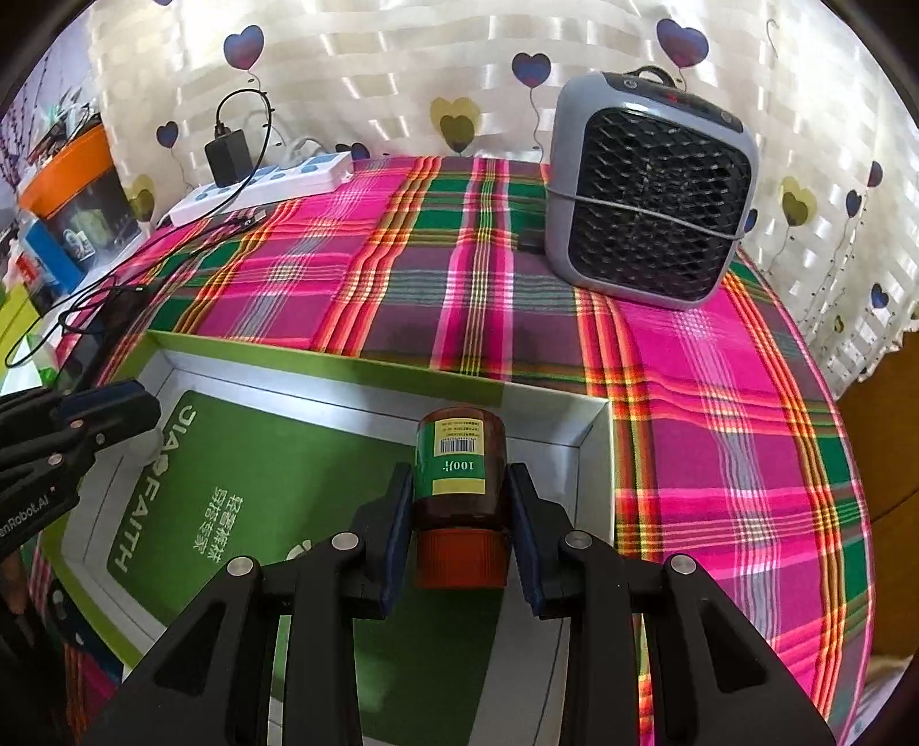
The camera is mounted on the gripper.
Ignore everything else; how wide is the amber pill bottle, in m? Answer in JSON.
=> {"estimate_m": 0.027}
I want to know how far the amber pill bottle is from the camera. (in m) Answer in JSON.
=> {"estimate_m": 0.093}
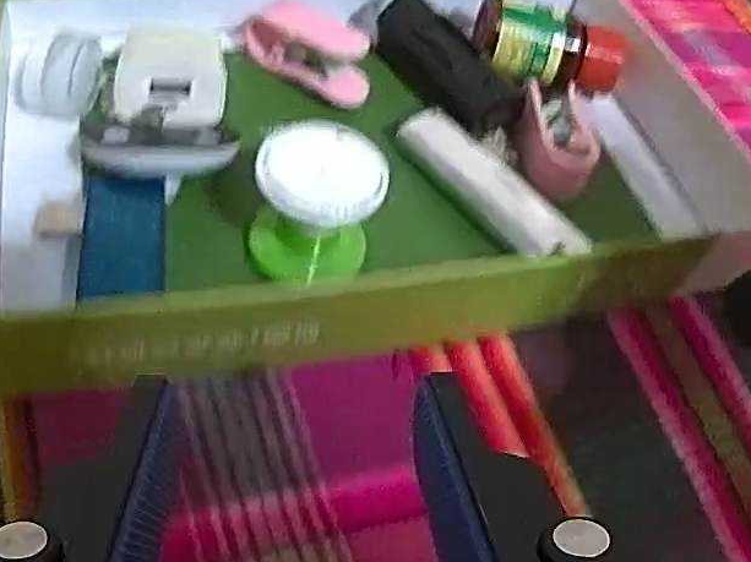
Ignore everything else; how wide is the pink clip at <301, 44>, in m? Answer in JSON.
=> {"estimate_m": 0.026}
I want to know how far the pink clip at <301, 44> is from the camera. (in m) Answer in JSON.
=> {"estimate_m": 0.254}
